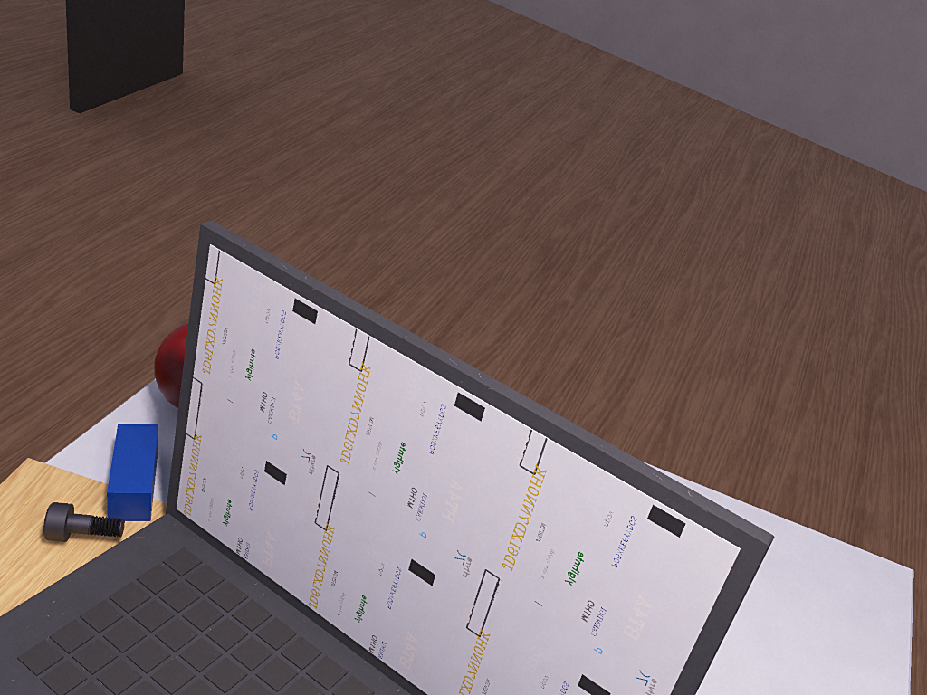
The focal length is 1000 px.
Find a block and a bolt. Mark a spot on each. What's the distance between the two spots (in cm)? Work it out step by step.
Block: at (133, 472), depth ~ 62.7 cm
Bolt: at (72, 522), depth ~ 59.5 cm
Offset in the image plane ~ 3.6 cm
Depth offset = 62.7 - 59.5 = 3.2 cm
Distance = sqrt(offset in the image plane**2 + depth offset**2) = sqrt(3.6**2 + 3.2**2) = 4.8 cm
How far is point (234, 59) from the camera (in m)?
3.076
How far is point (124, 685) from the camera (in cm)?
51.5
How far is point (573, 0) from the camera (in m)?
3.906
